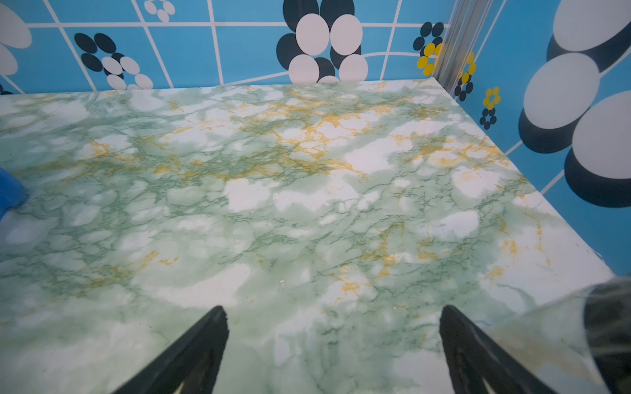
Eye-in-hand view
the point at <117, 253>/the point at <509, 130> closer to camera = point at <117, 253>
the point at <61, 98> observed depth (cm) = 31.9
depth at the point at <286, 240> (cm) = 19.7
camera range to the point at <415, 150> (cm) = 28.4
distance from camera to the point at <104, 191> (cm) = 22.1
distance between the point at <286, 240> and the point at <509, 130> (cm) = 38.2
